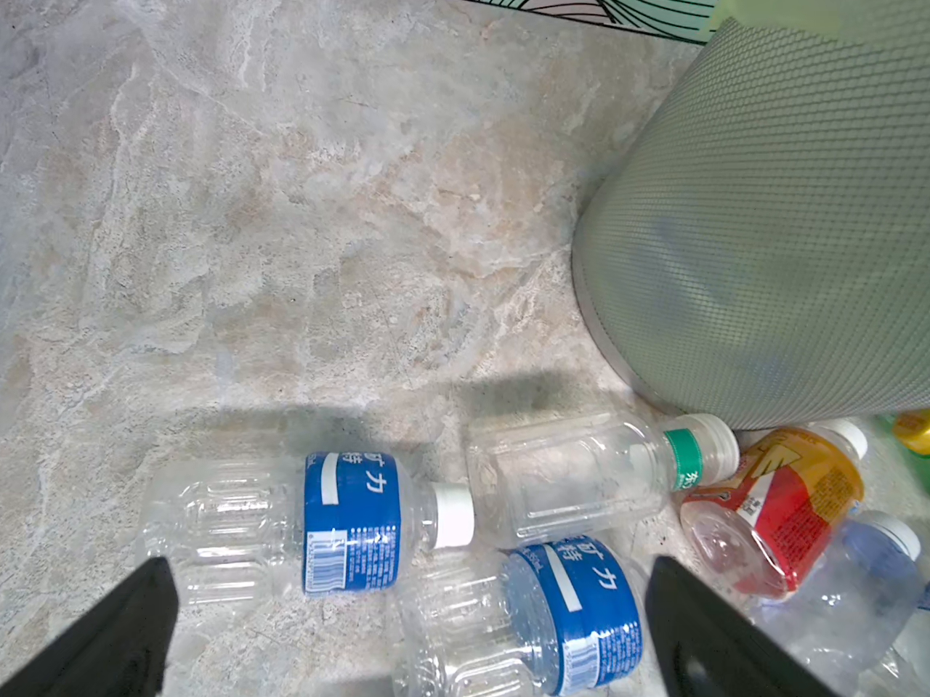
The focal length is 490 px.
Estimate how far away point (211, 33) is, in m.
0.391
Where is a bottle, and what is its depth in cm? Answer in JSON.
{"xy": [763, 521], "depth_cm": 27.5}
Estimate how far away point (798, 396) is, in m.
0.276
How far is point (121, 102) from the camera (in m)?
0.354
